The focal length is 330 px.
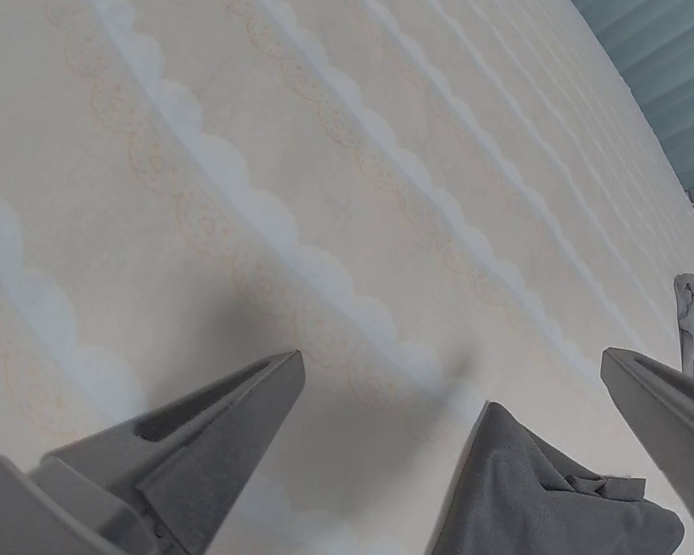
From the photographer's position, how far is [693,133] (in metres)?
0.768

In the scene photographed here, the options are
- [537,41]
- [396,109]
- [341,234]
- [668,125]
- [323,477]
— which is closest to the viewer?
[323,477]

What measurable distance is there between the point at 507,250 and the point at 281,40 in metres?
0.175

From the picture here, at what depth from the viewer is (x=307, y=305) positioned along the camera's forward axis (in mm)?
129

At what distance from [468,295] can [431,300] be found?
0.025 meters

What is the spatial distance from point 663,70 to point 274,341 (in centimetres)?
153.5

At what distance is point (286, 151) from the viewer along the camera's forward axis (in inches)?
5.32

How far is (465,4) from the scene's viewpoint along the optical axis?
234 mm

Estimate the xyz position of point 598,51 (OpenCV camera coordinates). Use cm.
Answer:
(64.1, -58.8, 56.1)

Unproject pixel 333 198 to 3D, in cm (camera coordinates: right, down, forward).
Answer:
(-0.6, -3.3, 14.1)

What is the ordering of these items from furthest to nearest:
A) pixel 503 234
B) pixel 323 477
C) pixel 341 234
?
pixel 503 234 → pixel 341 234 → pixel 323 477

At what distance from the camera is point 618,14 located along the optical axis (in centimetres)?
67.0

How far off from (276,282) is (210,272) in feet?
0.076

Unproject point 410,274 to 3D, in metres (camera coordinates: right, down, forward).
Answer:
(0.029, -0.001, 0.152)

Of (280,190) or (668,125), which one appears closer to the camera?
(280,190)

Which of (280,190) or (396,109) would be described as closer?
(280,190)

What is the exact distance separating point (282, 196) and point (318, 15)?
0.114 meters

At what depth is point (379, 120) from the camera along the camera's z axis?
160mm

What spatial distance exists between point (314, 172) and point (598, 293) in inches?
9.99

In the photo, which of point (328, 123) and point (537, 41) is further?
point (537, 41)

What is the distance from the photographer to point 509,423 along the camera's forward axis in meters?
0.149

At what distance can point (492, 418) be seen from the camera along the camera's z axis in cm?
15.0

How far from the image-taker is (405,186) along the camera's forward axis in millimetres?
160
